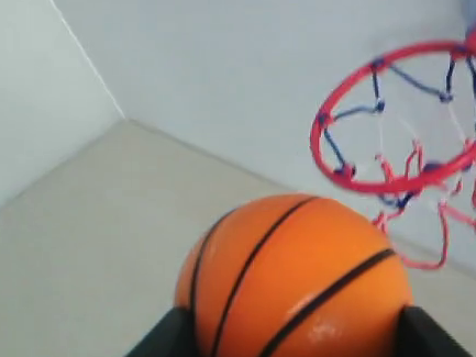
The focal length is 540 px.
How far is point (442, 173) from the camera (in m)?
0.244
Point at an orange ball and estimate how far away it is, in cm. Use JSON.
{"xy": [294, 286], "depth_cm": 10.5}
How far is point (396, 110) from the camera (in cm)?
37.8
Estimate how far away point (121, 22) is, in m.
0.673
